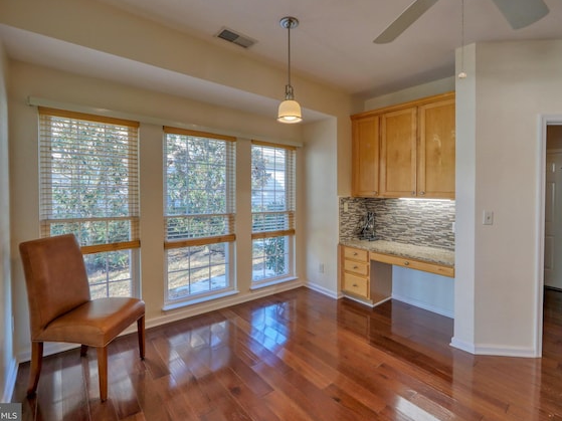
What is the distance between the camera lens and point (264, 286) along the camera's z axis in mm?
3950

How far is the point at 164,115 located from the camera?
119 inches

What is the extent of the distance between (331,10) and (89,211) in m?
2.69

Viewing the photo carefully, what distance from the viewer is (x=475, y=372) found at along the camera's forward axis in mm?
2317

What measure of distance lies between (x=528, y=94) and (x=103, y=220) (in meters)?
3.97

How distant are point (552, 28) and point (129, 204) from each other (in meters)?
3.99

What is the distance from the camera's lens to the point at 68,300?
2.17 m

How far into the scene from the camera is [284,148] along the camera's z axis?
13.5 ft

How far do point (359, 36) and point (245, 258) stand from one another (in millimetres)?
2744

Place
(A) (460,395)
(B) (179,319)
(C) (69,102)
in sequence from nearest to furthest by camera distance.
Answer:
(A) (460,395) < (C) (69,102) < (B) (179,319)

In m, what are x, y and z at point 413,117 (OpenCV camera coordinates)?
(1.51, -1.07, 3.30)

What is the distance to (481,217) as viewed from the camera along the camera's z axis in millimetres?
2596

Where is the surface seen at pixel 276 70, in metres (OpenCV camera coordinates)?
(-0.05, -1.54, 3.14)

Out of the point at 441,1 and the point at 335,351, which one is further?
the point at 335,351

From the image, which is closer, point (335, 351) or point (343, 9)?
point (343, 9)

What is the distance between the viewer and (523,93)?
2.50 metres

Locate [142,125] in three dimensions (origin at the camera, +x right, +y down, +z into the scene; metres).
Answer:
(-1.42, -0.87, 2.86)

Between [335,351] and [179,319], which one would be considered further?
[179,319]

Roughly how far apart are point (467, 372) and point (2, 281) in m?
3.53

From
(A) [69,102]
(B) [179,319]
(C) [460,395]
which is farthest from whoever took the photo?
(B) [179,319]

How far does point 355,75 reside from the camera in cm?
336

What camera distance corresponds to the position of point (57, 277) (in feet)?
6.95

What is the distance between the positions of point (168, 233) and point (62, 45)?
72.9 inches
